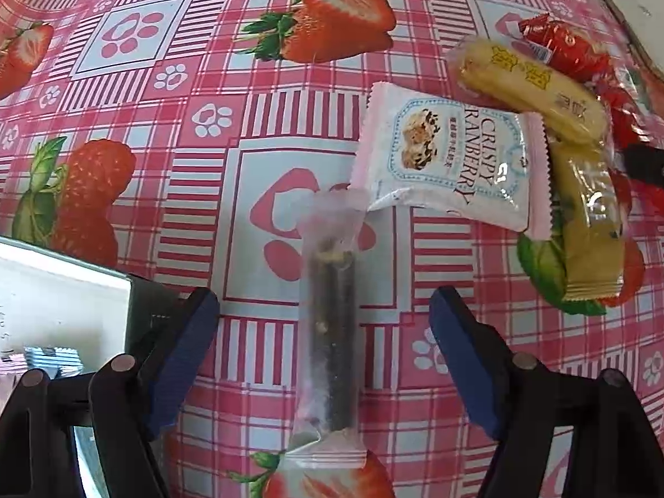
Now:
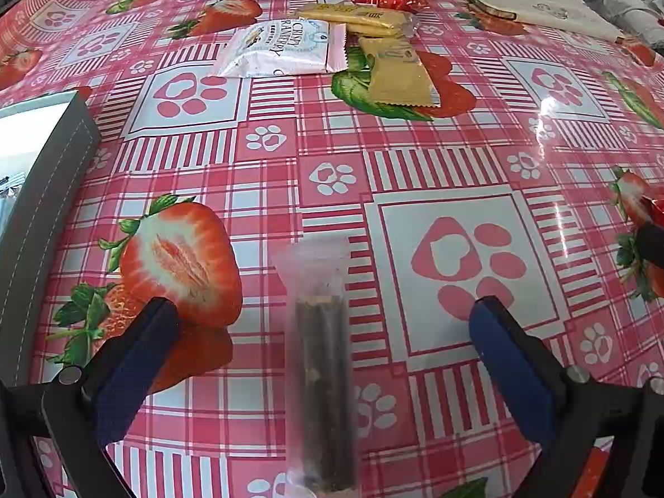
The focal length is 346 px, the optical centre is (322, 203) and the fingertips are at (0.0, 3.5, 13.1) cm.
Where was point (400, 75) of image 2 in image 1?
[608, 261]
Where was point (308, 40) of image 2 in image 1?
[505, 168]
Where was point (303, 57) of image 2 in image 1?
[501, 209]
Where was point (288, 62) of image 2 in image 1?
[478, 213]
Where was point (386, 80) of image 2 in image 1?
[593, 269]
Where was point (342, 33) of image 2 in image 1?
[542, 149]
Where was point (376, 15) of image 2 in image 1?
[580, 109]
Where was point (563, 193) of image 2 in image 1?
out of view
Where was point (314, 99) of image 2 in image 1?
[497, 272]
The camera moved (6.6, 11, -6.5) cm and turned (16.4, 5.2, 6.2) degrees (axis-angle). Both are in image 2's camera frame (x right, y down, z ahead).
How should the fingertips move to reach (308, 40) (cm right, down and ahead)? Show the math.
Same point in image 1: (505, 168)
Lens distortion: significant, but it mostly cancels in the depth
Without the rotation = (505, 168) rotated by (-16.4, -5.2, -6.2) degrees = (468, 250)
Parallax in y = 250 - 40 = 210 px
Pixels from centre = 250 - 203 = 47 px
Depth = (focal length × move down - pixels from centre × move ahead) / parallax = (346 × 11 - 47 × (-6.5)) / 210 = (3806 - (-305.5)) / 210 = 4111.5 / 210 = 19.6 cm
Right of the camera ≈ -0.9 cm
Down from the camera ≈ -10.0 cm
Offset = (right, down, depth) - fingertips = (-0.9, -10.0, 19.6) - (0.0, 3.5, 13.1) = (-0.9, -13.5, 6.5) cm
Between the fingers? no
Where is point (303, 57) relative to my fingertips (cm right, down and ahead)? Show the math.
Same point in image 1: (501, 209)
Lens distortion: significant, but it mostly cancels in the depth
Without the rotation = (501, 209) rotated by (-16.4, -5.2, -6.2) degrees = (474, 291)
Parallax in y = 291 - 57 = 234 px
Pixels from centre = 291 - 203 = 88 px
Depth = (focal length × move down - pixels from centre × move ahead) / parallax = (346 × 11 - 88 × (-6.5)) / 234 = (3806 - (-572)) / 234 = 4378 / 234 = 18.7 cm
Right of the camera ≈ -1.1 cm
Down from the camera ≈ -8.4 cm
Offset = (right, down, depth) - fingertips = (-1.1, -8.4, 18.7) - (0.0, 3.5, 13.1) = (-1.1, -11.9, 5.6) cm
Between the fingers? no
